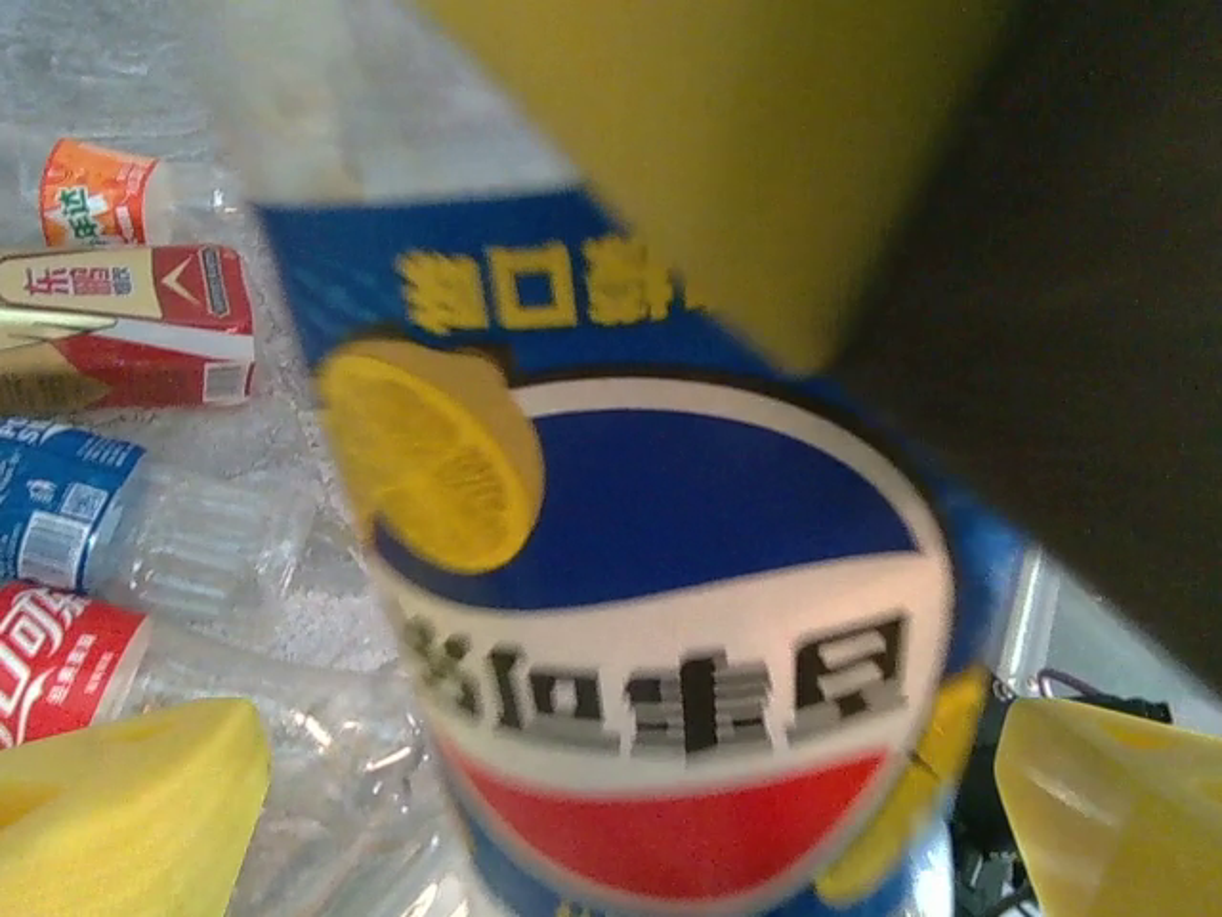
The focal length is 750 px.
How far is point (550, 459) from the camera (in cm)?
5.1
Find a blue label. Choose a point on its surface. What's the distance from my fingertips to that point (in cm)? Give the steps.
Where the fingertips would meet: pixel (630, 741), depth ≈ 9.3 cm
Blue label: pixel (62, 472), depth ≈ 27.6 cm
Forward = object depth - fingertip depth = 27.6 - 9.3 = 18.3 cm
Right of the fingertips ≈ -21.0 cm
Down from the fingertips ≈ -3.0 cm
Distance = √(forward² + right² + down²) = √(18.3² + (-21.0)² + (-3.0)²) = 28.0 cm
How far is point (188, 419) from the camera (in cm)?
36.9
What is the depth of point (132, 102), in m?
0.43
